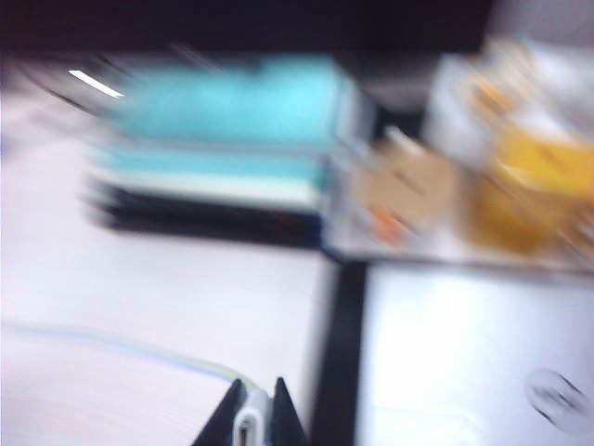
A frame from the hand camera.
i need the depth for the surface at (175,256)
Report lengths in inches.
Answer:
19.6 in
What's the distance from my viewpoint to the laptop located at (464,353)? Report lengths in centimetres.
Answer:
39.1 cm
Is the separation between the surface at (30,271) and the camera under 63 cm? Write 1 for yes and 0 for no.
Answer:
1
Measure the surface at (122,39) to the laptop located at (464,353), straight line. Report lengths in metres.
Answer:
0.428 m
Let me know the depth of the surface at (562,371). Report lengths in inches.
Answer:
14.8 in
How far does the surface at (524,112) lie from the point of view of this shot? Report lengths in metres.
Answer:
0.388 m
